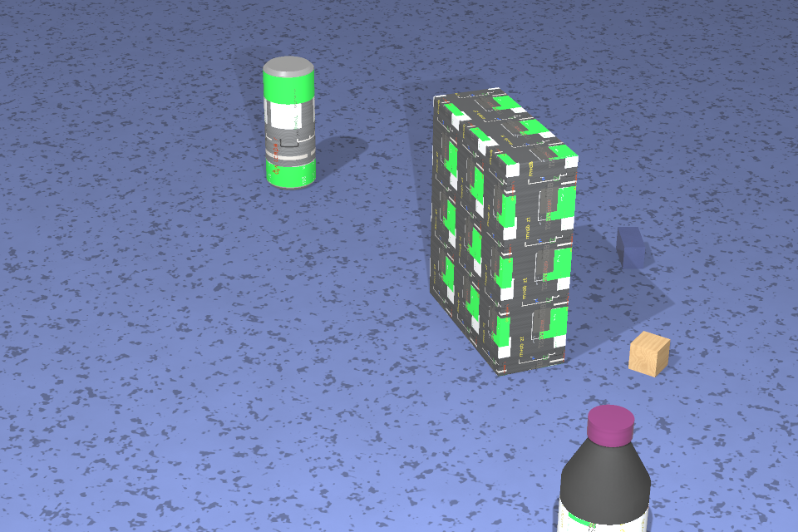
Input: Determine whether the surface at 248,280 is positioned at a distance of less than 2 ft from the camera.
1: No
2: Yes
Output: 1
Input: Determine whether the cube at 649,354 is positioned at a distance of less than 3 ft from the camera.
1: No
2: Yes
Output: 1
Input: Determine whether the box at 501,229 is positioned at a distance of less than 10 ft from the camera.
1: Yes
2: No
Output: 1
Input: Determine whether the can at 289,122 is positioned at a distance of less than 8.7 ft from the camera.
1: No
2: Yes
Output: 2
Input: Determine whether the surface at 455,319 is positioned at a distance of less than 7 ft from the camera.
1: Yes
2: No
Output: 1
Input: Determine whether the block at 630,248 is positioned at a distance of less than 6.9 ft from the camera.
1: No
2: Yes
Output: 2
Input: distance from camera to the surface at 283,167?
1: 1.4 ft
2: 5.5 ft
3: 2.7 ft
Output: 2
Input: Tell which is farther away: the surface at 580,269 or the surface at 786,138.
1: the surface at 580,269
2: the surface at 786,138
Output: 2
